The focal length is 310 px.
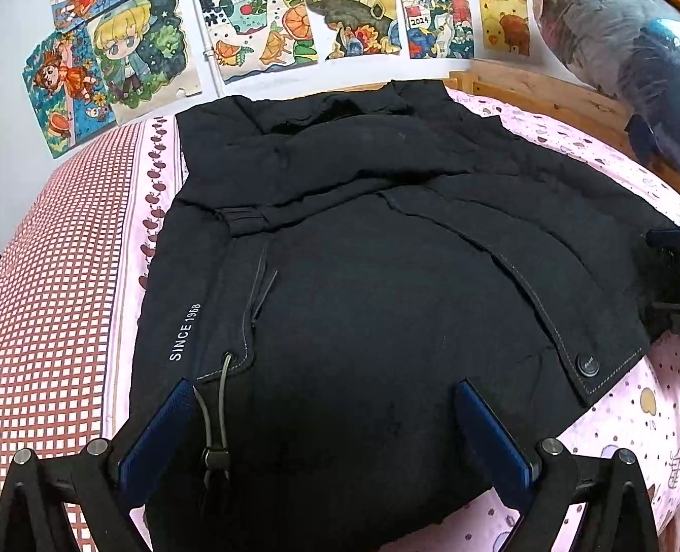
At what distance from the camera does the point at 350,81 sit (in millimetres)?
759

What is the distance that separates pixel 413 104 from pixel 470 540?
570 mm

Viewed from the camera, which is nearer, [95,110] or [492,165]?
[492,165]

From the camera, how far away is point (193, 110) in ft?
1.408

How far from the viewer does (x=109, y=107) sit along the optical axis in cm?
56.8

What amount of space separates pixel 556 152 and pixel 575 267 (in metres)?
0.262

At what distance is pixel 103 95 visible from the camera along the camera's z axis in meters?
0.541

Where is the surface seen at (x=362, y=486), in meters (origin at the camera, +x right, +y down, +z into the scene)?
(0.009, 0.077, 0.096)

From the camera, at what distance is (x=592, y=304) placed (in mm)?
146

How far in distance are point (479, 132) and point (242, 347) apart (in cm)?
42.2

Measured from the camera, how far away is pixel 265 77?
2.255 ft

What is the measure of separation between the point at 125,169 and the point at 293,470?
42.2cm

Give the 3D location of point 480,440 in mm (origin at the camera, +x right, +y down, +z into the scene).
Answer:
(47, 53, 85)

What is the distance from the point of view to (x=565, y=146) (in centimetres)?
35.4

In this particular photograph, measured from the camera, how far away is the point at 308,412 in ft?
0.384

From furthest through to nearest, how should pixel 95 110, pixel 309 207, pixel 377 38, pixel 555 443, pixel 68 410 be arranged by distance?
pixel 377 38, pixel 95 110, pixel 309 207, pixel 68 410, pixel 555 443

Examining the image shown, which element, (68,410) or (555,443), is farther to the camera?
(68,410)
